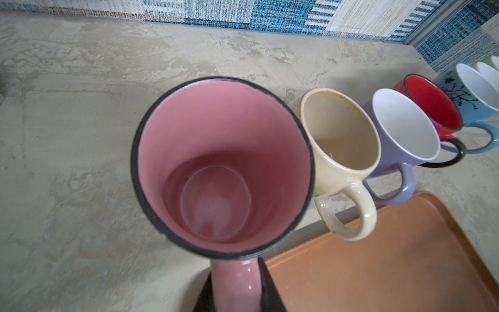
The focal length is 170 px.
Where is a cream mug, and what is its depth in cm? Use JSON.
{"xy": [338, 126], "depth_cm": 19.4}
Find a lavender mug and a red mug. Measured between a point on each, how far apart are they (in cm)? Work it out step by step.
Lavender mug: pixel (408, 133), depth ≈ 21.4 cm
Red mug: pixel (439, 107), depth ≈ 25.1 cm
Offset across the image ≈ 9.0 cm
Depth offset = 25.1 - 21.4 = 3.7 cm
Distance = √(offset across the image² + depth offset²) = √(9.0² + 3.7²) = 9.7 cm
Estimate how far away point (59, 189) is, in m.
0.158
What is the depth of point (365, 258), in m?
0.202
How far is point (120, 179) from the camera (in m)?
0.175
